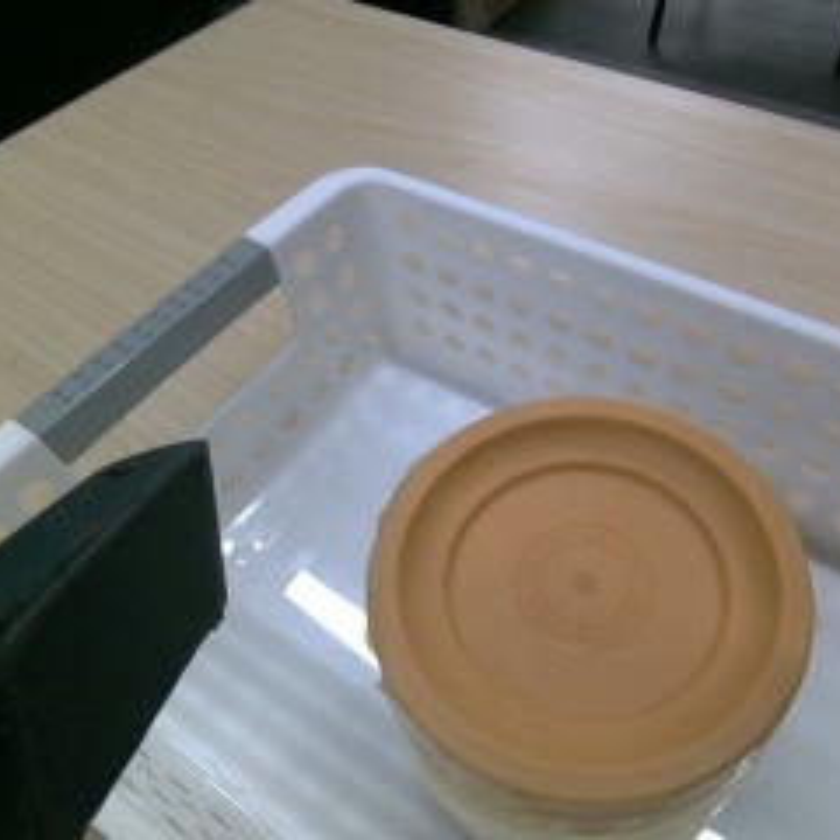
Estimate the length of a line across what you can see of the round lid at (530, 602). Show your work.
Real span ≈ 7.7 cm
Edges: (369, 602), (810, 602)
Span in the image = 810 − 369 = 441 px
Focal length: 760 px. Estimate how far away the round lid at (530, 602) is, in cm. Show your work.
Depth = focal length × real span / span in the image = 760 × 7.7 / 441 = 13.3 cm
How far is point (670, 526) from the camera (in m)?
0.148
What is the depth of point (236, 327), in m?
0.308
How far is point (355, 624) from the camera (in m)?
0.226
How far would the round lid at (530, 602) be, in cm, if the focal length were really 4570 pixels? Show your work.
Depth = focal length × real span / span in the image = 4570 × 7.7 / 441 = 79.8 cm
